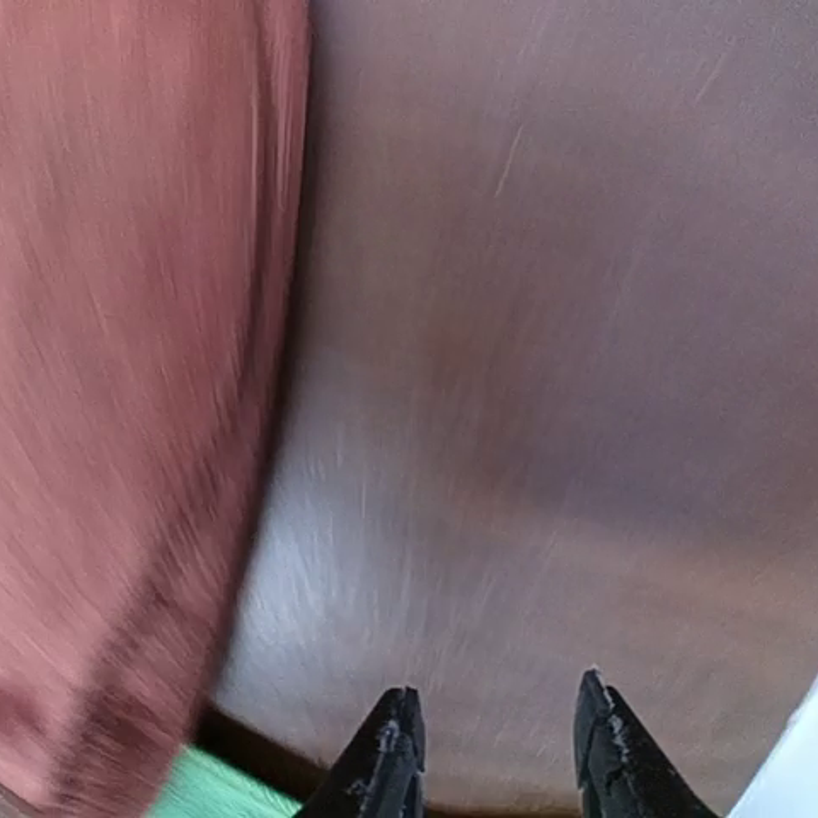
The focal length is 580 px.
**Question:** What's the hand-relative offset to the rust towel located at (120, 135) (centimeters)? Answer in a sentence.
**Answer:** In the end effector's own frame, reaching the rust towel takes a move of 8.9 cm to the left, 10.3 cm up and 6.0 cm forward.

